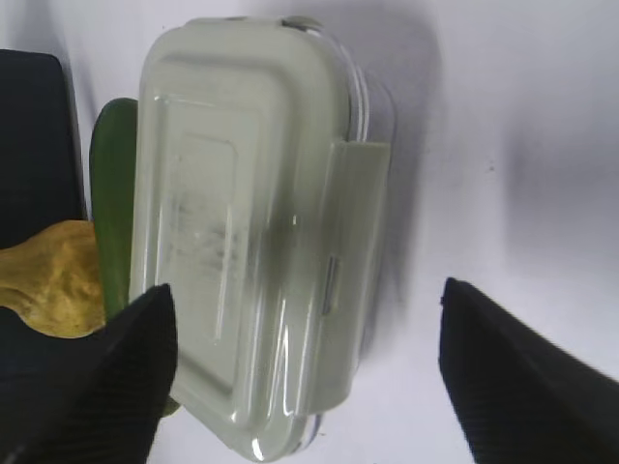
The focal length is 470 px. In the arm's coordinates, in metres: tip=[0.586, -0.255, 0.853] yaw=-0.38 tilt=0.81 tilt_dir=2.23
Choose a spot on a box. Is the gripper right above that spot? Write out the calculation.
Box: pixel (256, 243)
Spot straight below the gripper: (366, 295)
Offset right in the picture ≈ -0.025 m
Offset up in the picture ≈ 0.016 m
Picture right, in the arm's axes = (cos(yaw), sin(yaw)) = (cos(-0.38), sin(-0.38)) = (0.929, -0.371)
Picture up, in the arm's axes = (-sin(yaw), cos(yaw)) = (0.371, 0.929)
Move = offset right * picture right + offset up * picture up = -0.025 * (0.929, -0.371) + 0.016 * (0.371, 0.929) = (-0.017, 0.024) m
Goal = tip + move = (0.586, -0.255) + (-0.017, 0.024) = (0.569, -0.231) m
Distance to move = sqrt((-0.017)^2 + 0.024^2) = 0.029 m
Lined up (within 0.02 m)? 0.029 >= 0.02, so no
